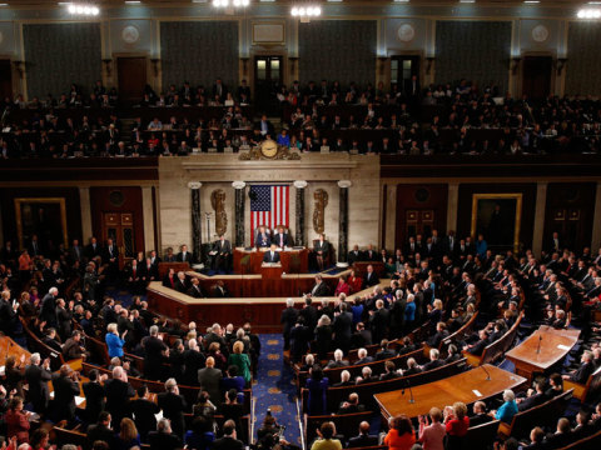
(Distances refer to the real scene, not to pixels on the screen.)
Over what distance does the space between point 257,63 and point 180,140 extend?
491 centimetres

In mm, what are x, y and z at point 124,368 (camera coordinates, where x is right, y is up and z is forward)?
(-2784, -2268, 9571)

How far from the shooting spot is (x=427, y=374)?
9.67m

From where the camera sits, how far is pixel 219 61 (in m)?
21.9

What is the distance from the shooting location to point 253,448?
24.8ft

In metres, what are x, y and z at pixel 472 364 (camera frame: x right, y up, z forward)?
(3.04, -2.47, 11.05)

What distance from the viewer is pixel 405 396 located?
902 centimetres

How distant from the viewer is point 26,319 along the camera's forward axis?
11.8 meters

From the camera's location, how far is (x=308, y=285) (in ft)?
53.5

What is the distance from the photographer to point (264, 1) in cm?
2025

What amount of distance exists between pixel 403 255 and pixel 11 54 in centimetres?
1548

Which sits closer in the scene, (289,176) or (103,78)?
(289,176)

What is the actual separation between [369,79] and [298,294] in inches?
389

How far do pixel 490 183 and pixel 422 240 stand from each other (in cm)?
276

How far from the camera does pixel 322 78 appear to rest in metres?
22.3

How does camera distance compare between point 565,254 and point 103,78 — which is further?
point 103,78

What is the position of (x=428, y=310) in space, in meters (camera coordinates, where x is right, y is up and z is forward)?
(2.90, -1.94, 14.07)

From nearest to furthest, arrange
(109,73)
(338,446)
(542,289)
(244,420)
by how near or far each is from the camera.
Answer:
1. (338,446)
2. (244,420)
3. (542,289)
4. (109,73)

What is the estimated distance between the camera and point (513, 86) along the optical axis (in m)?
22.8

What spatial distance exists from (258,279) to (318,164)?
4.23 m

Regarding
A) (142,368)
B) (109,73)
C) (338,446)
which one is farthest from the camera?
(109,73)

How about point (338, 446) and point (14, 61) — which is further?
point (14, 61)

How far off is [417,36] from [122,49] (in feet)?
34.8
